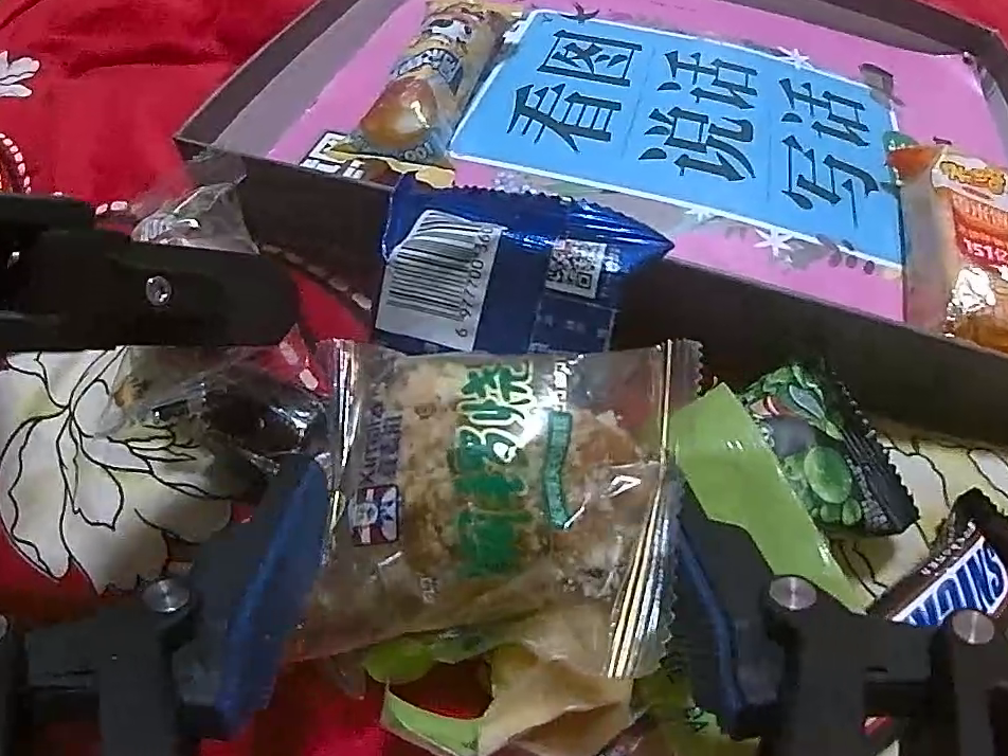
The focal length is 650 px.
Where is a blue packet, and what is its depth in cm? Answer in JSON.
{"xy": [486, 271], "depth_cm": 13.2}
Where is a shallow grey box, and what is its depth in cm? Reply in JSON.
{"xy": [910, 377], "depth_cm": 13.8}
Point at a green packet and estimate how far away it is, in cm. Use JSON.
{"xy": [809, 419], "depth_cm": 12.8}
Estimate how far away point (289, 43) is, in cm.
22.3
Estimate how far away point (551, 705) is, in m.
0.10
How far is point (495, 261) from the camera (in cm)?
13.2
